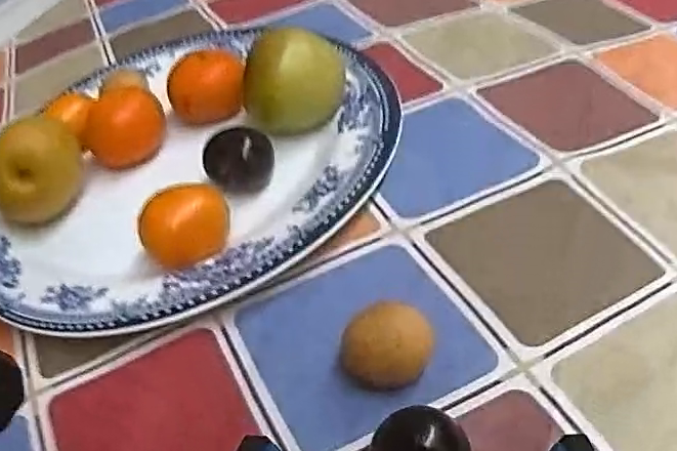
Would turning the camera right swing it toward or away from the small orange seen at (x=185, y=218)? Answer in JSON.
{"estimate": "away from"}
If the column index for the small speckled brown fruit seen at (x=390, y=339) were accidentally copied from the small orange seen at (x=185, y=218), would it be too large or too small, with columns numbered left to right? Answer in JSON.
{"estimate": "too small"}
